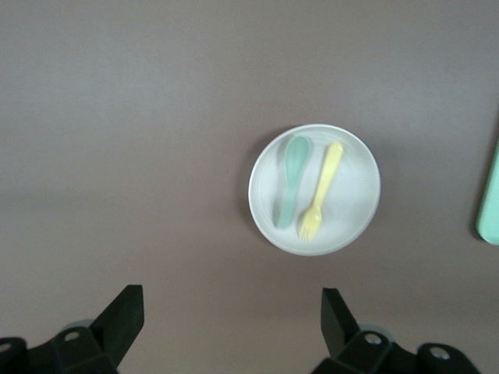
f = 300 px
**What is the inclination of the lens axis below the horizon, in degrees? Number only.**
76

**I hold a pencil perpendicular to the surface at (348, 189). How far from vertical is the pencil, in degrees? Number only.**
4

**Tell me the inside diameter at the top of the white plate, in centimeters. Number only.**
20

